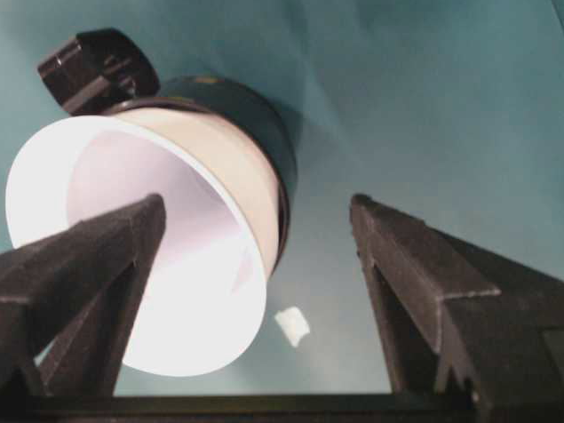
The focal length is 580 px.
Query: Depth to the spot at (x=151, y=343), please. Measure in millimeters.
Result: 179
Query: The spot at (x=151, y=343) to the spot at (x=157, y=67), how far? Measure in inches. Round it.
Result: 4
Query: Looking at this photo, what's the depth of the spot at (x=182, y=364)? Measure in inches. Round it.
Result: 7
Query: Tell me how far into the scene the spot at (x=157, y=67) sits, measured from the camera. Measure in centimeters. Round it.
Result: 23
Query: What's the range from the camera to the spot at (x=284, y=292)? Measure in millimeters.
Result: 262
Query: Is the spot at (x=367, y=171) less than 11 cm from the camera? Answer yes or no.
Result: No
